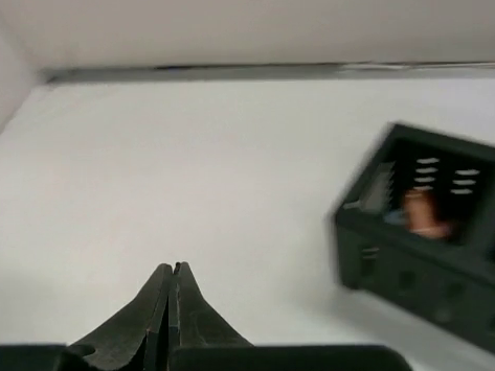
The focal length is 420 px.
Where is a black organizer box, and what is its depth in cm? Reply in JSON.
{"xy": [457, 281], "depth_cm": 26.5}
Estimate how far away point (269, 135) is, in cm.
55.3
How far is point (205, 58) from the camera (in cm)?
67.5
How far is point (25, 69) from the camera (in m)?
0.83
